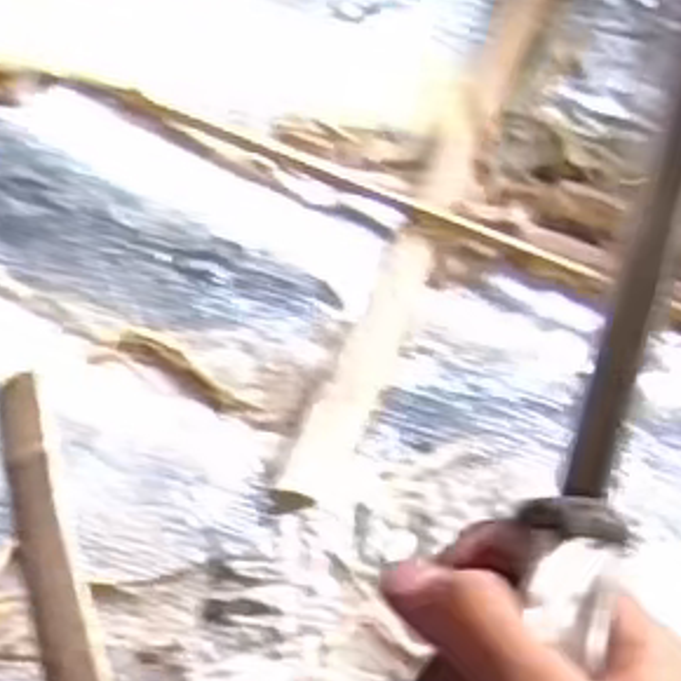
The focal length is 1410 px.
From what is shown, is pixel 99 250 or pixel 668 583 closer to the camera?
pixel 668 583

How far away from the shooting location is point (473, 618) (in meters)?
0.334

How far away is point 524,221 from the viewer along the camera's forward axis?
0.797 meters

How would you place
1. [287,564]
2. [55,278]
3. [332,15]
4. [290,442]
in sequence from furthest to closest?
[332,15] > [55,278] > [290,442] > [287,564]

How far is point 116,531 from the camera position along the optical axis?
2.309 ft

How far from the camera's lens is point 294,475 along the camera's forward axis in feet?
2.268

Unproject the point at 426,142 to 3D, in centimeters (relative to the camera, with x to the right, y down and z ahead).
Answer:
(5.4, -12.1, 87.7)

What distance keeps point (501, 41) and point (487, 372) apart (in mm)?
284

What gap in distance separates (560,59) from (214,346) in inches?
12.32

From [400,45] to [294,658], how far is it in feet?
1.697

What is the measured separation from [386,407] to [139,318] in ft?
0.501

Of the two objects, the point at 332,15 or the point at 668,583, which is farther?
the point at 332,15

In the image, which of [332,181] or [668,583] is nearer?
[668,583]

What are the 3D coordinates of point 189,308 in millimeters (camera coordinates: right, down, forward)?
(-82, -17, 792)

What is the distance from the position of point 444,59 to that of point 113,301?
0.926ft

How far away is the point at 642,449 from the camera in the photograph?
0.686m

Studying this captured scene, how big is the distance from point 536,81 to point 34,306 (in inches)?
13.44

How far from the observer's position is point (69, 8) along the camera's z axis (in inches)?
39.91

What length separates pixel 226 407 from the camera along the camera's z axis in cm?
74.7

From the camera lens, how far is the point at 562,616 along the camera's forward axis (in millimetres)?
351

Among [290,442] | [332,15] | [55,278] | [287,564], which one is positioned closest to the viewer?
[287,564]

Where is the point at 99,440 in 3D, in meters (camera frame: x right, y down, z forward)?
(-0.123, 0.052, 0.740)

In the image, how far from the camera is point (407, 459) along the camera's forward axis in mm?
712
